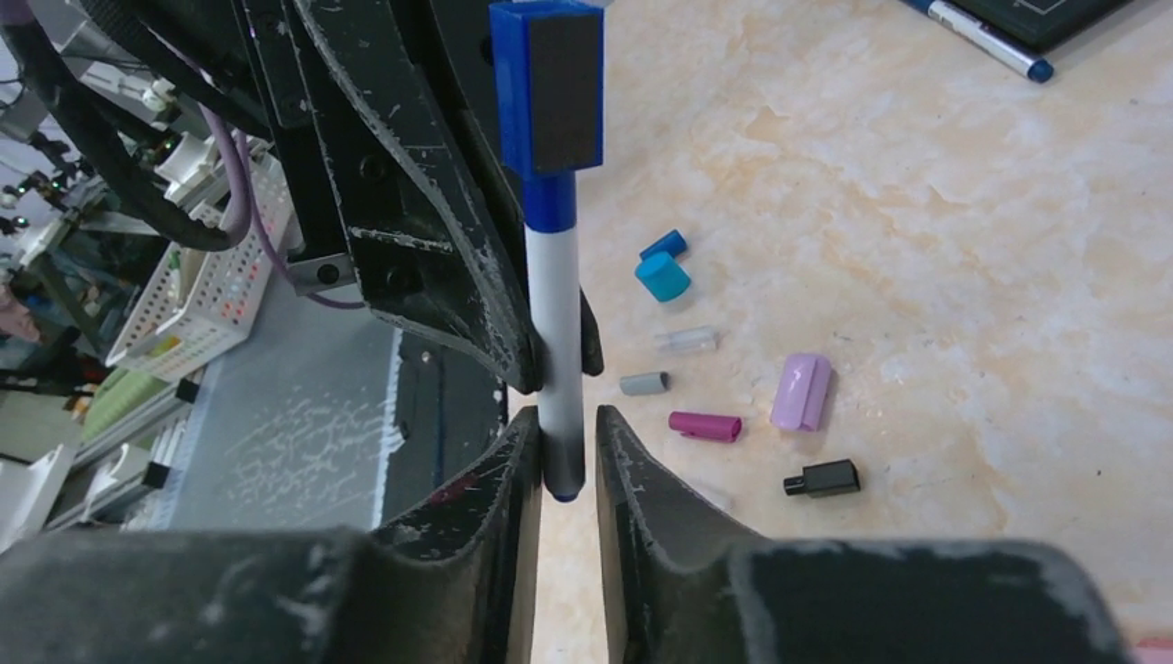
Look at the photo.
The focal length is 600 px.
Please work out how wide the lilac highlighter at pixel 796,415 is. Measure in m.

0.022 metres.

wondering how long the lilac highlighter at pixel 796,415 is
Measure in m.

0.042 metres.

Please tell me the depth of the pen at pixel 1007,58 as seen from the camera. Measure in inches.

13.2 inches.

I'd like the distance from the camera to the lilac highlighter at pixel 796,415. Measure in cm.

29.6 centimetres.

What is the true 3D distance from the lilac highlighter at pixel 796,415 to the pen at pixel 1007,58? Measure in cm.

24.3 centimetres.

